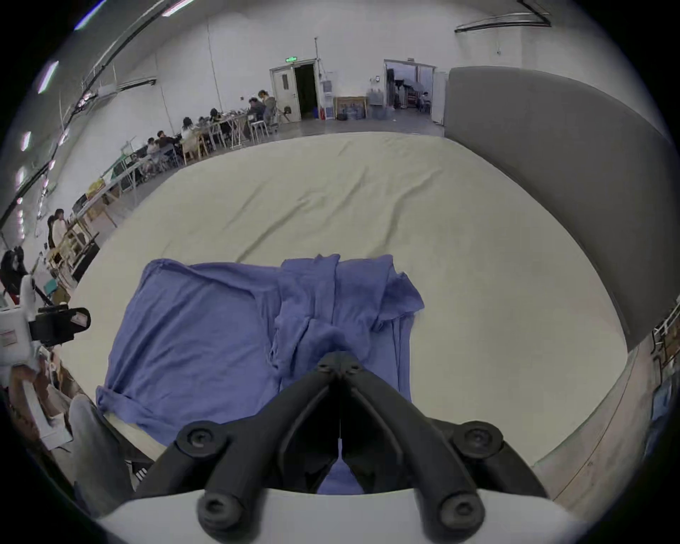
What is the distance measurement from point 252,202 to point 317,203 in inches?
7.71

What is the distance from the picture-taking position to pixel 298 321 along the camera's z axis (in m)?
0.238

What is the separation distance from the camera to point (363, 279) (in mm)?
268

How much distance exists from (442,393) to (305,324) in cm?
18.6

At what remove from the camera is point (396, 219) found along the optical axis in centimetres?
40.4

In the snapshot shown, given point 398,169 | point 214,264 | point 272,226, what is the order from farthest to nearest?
point 398,169 > point 272,226 > point 214,264

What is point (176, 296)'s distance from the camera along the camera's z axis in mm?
298

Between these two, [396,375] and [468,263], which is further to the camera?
[468,263]

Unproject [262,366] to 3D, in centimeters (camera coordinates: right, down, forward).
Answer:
(-9.7, 11.8, 22.5)

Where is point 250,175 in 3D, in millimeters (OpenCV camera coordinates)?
(-343, -374, 670)

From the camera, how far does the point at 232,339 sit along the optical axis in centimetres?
25.0

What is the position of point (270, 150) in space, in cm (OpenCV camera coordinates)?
(-36.9, -65.0, 91.0)

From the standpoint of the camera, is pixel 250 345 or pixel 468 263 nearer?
pixel 250 345

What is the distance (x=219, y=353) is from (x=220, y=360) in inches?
0.45

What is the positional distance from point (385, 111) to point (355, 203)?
7.151 meters

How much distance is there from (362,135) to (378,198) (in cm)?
78.0

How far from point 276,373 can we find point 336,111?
24.589 feet

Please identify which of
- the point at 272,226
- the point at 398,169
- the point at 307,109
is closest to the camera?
the point at 272,226

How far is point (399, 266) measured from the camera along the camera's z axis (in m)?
0.319

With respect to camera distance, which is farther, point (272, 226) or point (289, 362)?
point (272, 226)

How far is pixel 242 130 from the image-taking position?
13.679 feet

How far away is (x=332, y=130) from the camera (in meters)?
4.351

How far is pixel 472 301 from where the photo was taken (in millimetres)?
267
